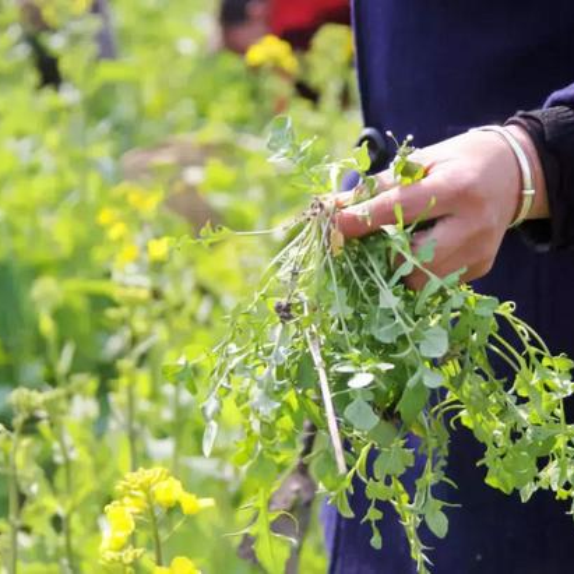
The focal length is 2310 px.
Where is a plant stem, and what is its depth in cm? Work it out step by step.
Pixel: (327, 400)
Edges: (310, 327), (344, 474)
Apparent span = √((344 − 310)² + (474 − 327)²) = 151 px
Physical span ≈ 8.8 cm
Depth = focal length × physical span ÷ apparent span = 2310 × 8.8 ÷ 151 = 134.6 cm
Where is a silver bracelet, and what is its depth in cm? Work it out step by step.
Pixel: (523, 171)
Edges: (500, 126), (528, 214)
Apparent span = √((528 − 500)² + (214 − 126)²) = 92 px
Physical span ≈ 5.9 cm
Depth = focal length × physical span ÷ apparent span = 2310 × 5.9 ÷ 92 = 148.1 cm
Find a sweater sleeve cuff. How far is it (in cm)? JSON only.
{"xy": [566, 179], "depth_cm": 150.0}
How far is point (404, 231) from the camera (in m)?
1.401
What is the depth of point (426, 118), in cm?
164.3
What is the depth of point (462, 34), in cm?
161.4
